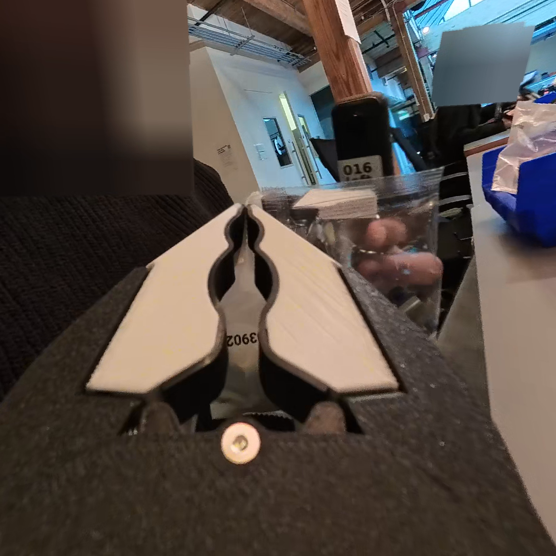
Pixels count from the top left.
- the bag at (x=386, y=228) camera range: 6.4 inches
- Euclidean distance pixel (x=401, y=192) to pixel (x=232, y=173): 170.3 inches
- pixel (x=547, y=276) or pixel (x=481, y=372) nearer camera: pixel (x=481, y=372)
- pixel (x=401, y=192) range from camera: 6.5 inches
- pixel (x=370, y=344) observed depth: 3.1 inches
